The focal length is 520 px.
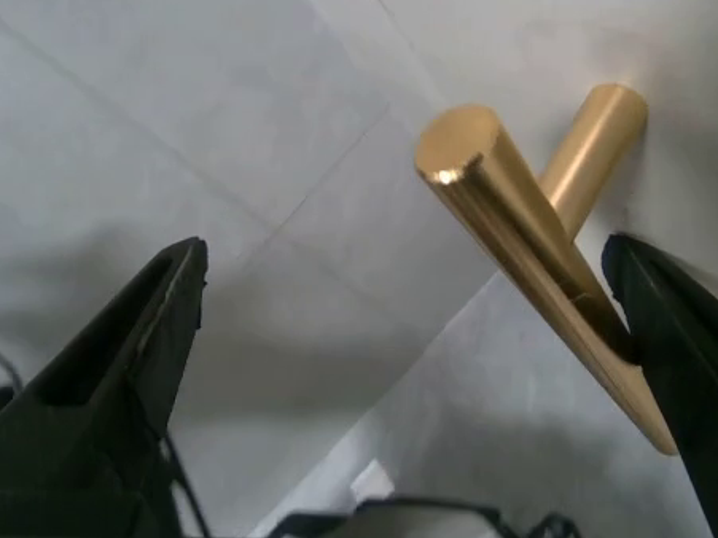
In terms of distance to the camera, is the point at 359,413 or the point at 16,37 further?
the point at 359,413

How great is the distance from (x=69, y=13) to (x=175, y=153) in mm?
150

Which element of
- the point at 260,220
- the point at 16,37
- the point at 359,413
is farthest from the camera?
the point at 359,413

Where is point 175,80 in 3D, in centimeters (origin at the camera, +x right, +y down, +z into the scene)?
(-17.7, -18.3, 50.7)

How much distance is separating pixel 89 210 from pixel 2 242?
0.288 feet

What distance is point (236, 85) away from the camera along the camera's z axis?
53.2 centimetres

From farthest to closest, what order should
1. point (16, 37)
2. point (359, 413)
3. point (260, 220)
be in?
point (359, 413) > point (260, 220) > point (16, 37)

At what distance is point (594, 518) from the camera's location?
0.640 meters

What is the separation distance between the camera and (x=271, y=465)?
0.868 metres

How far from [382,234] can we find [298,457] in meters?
0.428

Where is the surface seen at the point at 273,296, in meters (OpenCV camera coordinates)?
(-0.111, 0.036, 0.685)

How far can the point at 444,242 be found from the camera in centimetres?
75.4

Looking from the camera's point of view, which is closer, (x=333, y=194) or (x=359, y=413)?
(x=333, y=194)

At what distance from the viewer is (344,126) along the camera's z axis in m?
0.603

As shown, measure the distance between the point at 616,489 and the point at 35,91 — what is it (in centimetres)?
76.1

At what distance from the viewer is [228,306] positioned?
26.23 inches

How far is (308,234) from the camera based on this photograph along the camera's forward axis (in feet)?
2.154

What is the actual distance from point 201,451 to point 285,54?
574mm

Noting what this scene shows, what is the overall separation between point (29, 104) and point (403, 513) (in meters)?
0.542

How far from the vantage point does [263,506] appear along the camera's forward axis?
0.920 meters

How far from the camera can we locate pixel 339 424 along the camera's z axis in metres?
0.880

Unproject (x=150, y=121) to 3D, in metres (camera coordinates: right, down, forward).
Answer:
(-0.205, -0.145, 0.518)

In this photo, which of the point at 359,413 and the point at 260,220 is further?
the point at 359,413
